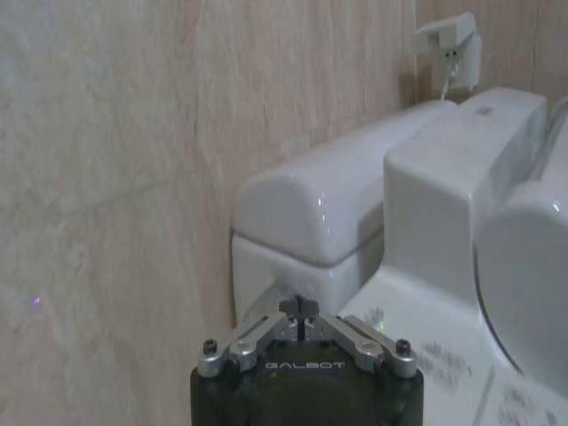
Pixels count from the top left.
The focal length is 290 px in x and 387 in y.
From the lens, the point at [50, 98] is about 250 mm away.
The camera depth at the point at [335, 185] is 275 mm.
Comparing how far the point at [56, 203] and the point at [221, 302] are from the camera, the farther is the point at [221, 302].
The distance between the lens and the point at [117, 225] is 296 mm.
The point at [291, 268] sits 286 mm from the camera.
